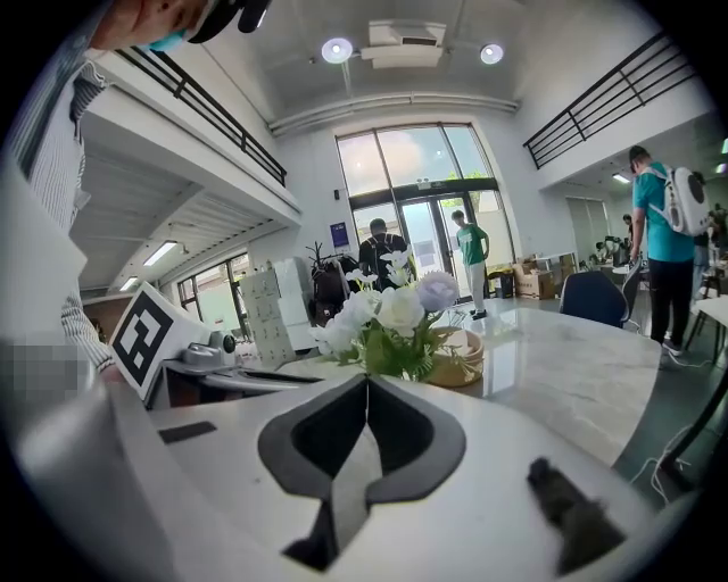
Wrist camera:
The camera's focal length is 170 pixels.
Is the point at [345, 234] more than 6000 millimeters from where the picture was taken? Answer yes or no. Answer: No.
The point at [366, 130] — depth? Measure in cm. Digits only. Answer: 313.8
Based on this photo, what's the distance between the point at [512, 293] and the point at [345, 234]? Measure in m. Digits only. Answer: 3.676
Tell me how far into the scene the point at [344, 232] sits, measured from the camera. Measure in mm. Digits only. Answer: 3140
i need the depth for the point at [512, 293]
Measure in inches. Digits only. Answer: 119.1
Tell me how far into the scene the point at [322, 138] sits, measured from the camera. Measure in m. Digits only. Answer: 2.984
